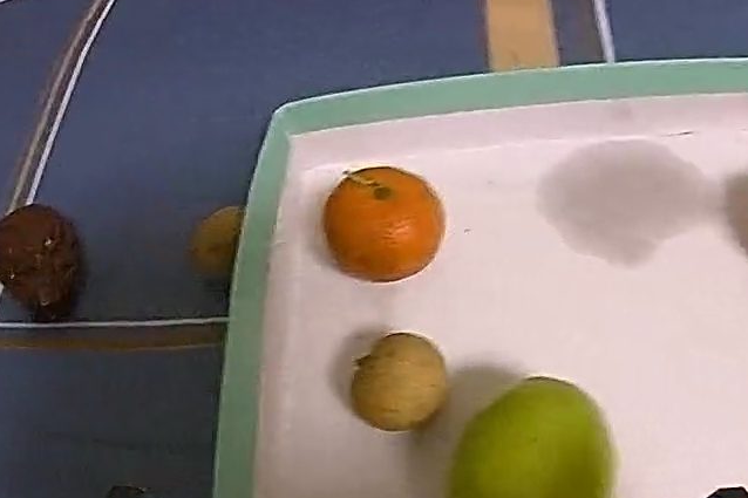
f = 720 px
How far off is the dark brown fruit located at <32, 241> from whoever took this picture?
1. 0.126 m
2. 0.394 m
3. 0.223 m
3
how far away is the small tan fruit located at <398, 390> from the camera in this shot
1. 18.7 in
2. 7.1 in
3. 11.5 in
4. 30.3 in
2
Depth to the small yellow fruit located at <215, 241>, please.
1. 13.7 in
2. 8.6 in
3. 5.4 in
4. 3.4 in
2
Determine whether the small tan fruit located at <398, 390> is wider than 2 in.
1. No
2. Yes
1
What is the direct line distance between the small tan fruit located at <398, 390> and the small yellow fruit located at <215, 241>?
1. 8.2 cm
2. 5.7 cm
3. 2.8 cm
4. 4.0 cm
1
